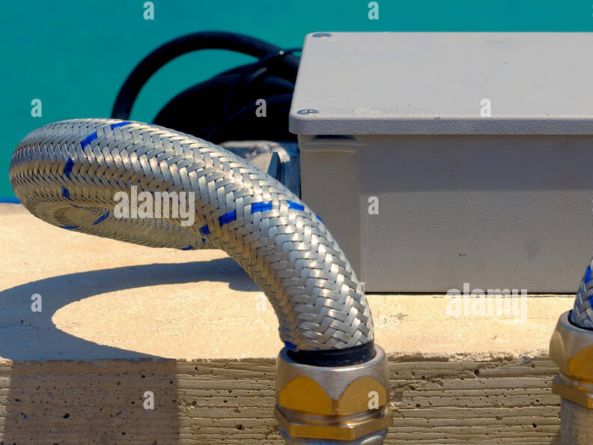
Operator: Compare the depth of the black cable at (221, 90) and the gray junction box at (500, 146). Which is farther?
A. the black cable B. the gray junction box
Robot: A
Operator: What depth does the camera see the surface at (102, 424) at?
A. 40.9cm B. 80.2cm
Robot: B
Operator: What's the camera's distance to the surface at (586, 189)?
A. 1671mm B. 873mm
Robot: B
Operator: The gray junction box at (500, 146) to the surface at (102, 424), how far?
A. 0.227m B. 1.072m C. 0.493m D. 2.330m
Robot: A
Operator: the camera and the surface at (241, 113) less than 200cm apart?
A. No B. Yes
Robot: B
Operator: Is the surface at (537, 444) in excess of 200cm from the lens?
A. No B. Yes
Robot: A
